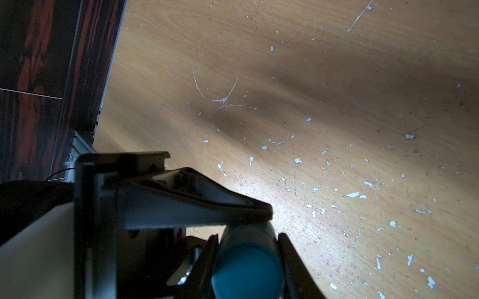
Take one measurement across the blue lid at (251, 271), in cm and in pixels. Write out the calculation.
Physical span ≈ 2.8 cm
Edges: (213, 271), (282, 271)
Span in pixels = 282 - 213 = 69 px
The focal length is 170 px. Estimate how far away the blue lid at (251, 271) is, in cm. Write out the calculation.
Depth = focal length * physical span / span in pixels = 170 * 2.8 / 69 = 6.9 cm
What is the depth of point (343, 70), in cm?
20.1
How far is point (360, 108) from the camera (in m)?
0.195
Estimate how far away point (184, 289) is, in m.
0.058
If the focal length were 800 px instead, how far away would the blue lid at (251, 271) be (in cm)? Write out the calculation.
Depth = focal length * physical span / span in pixels = 800 * 2.8 / 69 = 32.5 cm
